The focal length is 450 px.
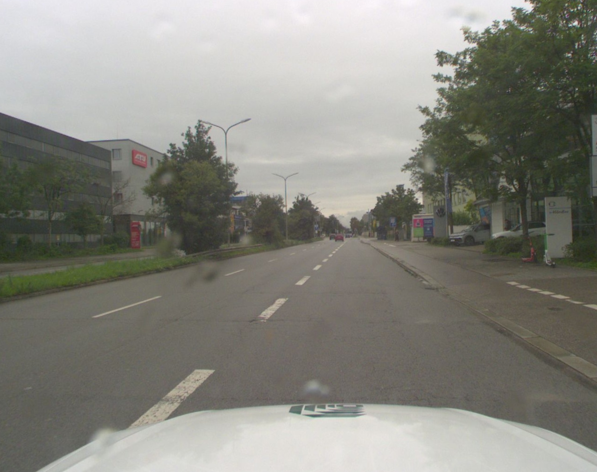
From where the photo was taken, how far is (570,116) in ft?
51.6

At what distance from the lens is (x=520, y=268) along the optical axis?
623 inches

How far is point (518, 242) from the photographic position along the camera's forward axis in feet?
72.2

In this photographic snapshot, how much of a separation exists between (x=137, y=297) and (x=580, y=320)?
30.9ft

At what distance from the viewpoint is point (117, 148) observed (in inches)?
2538

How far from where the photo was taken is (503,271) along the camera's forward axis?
15.4 metres

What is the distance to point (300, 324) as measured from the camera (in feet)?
25.1

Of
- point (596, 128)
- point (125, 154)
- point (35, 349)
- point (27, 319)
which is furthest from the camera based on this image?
point (125, 154)

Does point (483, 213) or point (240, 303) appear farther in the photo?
point (483, 213)

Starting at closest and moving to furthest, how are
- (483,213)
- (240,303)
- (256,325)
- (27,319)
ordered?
(256,325) → (27,319) → (240,303) → (483,213)

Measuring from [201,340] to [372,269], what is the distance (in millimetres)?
14172

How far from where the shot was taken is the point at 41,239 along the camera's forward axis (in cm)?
4455

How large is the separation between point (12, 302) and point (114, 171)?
192ft

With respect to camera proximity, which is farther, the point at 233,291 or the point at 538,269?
the point at 538,269

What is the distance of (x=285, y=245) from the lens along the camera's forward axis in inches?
2126

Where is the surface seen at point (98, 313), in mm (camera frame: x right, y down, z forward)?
(-3870, 1480, 9029)

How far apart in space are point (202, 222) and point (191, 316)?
1908 centimetres

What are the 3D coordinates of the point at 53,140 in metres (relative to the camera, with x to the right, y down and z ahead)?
(-24.29, -9.41, 46.41)

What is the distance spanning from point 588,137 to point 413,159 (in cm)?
2638

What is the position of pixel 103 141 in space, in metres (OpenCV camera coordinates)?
(-27.05, -13.09, 64.52)

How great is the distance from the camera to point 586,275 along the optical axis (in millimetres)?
12607

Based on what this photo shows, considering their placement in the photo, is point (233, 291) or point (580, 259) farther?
point (580, 259)

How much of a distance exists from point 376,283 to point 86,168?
36891 millimetres
